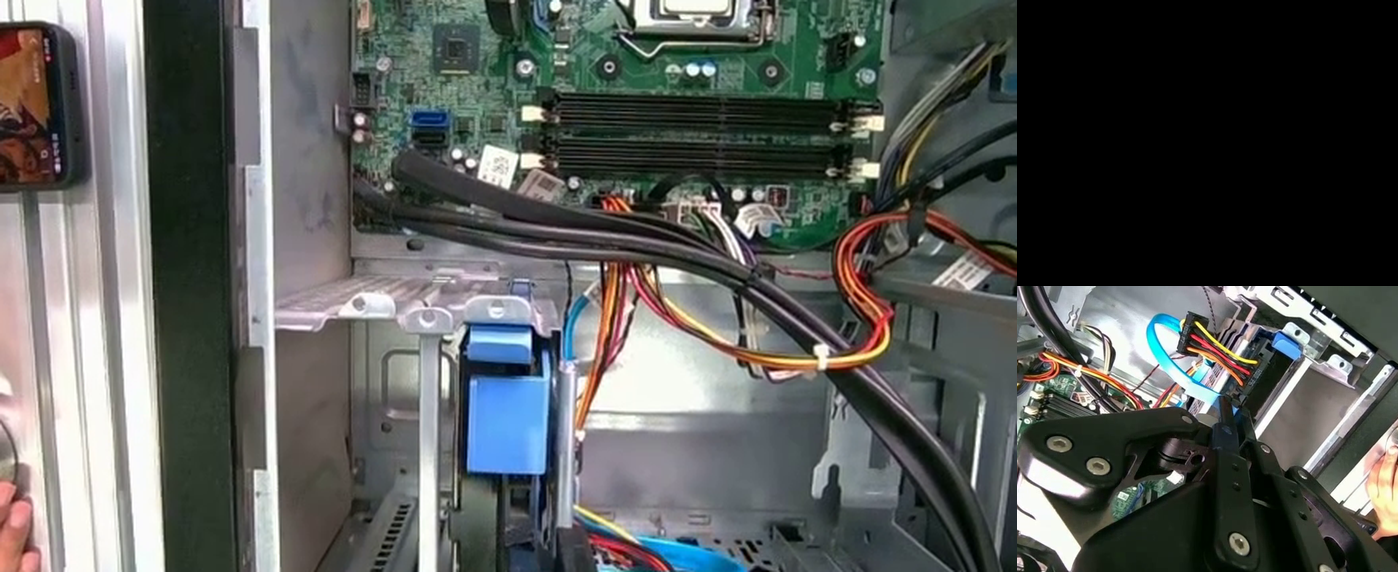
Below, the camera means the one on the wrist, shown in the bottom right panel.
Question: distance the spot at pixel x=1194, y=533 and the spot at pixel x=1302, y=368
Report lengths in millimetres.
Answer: 130 millimetres.

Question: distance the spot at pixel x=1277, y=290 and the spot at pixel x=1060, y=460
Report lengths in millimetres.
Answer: 124 millimetres.

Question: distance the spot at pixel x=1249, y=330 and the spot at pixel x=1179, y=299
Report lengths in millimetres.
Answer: 141 millimetres.

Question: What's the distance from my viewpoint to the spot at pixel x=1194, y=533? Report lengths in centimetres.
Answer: 7.0 centimetres.

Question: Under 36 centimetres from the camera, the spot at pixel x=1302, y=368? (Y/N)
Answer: Y.

